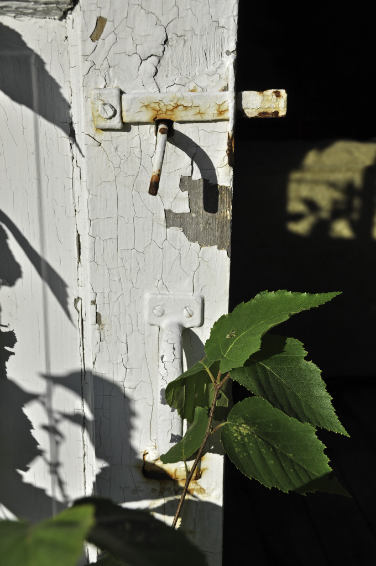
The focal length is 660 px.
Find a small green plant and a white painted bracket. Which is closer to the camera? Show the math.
Small green plant: at (272, 404), depth ≈ 52.5 cm
White painted bracket: at (171, 353), depth ≈ 59.1 cm
Depths: 52.5 < 59.1
Closer: small green plant
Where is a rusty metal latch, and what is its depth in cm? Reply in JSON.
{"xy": [183, 112], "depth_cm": 56.1}
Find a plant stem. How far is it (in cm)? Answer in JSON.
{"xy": [203, 445], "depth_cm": 53.7}
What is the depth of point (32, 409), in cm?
67.5
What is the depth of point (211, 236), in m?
0.595
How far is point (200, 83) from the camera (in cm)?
55.9
